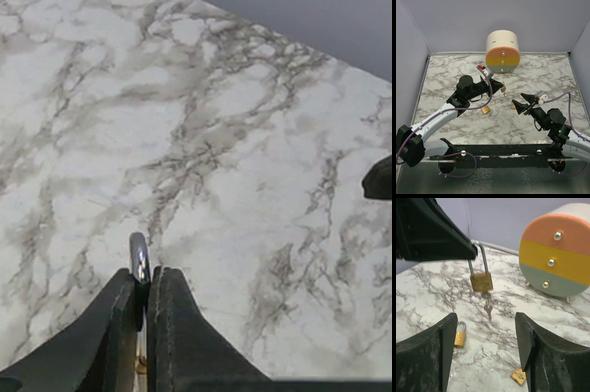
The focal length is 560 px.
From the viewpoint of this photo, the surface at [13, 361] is 39.7 cm away.
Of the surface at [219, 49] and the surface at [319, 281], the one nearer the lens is the surface at [319, 281].
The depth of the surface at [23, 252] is 45.5 cm.
